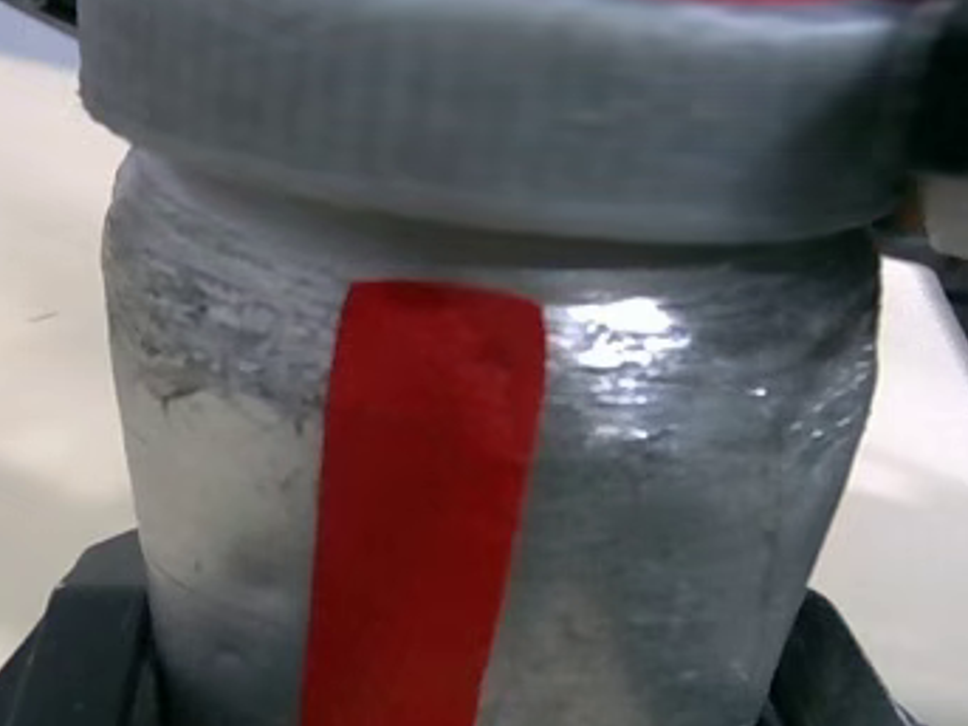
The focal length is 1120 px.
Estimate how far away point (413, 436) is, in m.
0.055
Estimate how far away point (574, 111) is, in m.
0.051
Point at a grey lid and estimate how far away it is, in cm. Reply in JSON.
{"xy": [447, 55], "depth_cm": 5.1}
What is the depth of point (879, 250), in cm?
6.2
